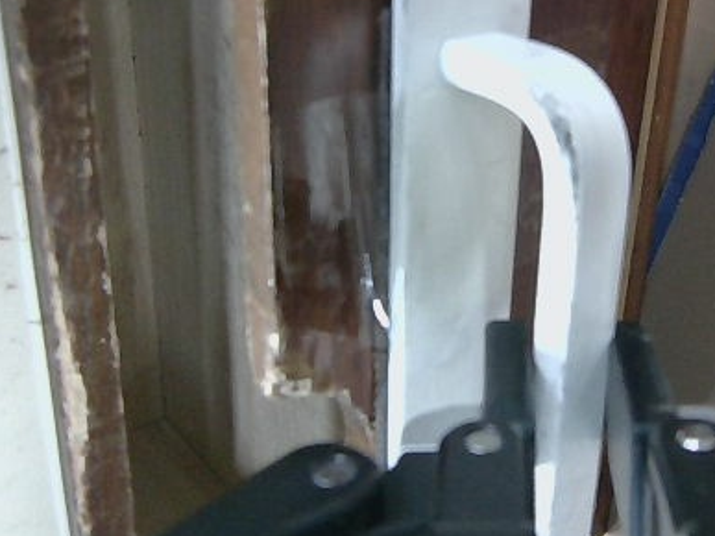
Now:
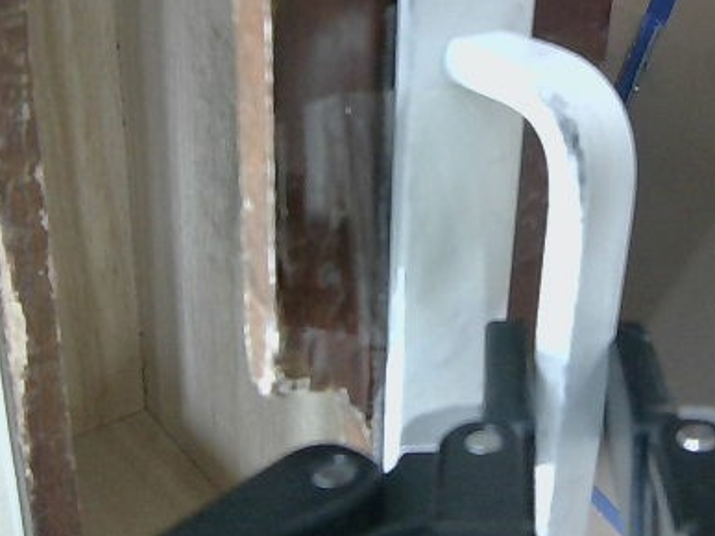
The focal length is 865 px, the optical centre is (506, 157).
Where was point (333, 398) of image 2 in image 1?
moved
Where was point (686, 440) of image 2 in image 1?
on the gripper
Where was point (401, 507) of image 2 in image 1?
on the gripper
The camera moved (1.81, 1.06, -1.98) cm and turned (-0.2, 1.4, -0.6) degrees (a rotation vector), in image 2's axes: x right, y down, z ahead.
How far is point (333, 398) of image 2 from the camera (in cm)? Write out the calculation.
In image 1: it moved, so can't triangulate
Depth by eye ≈ 14.9 cm
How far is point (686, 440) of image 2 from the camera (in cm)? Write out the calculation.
In image 1: it moves with the camera, so can't triangulate
Depth by eye ≈ 11.0 cm
